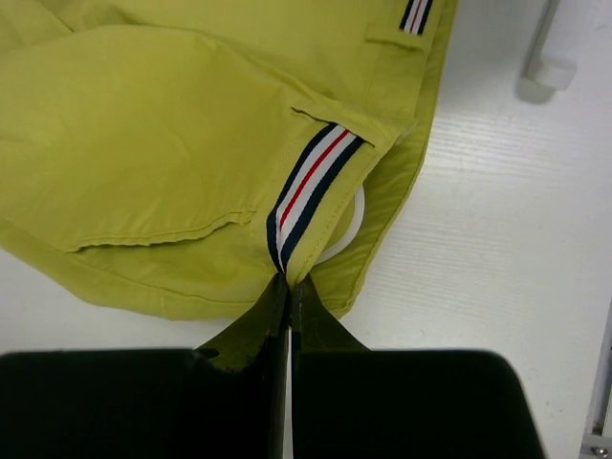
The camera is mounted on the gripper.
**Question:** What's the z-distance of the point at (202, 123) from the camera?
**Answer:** About 31.4 cm.

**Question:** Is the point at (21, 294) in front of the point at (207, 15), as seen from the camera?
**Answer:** No.

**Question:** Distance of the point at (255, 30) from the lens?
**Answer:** About 31.4 cm.

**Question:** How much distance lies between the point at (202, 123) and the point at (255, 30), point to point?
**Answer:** About 9.0 cm.

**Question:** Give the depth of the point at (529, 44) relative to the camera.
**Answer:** About 31.2 cm.

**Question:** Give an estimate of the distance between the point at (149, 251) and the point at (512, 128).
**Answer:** About 32.6 cm.

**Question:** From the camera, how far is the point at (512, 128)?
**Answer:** About 31.6 cm.

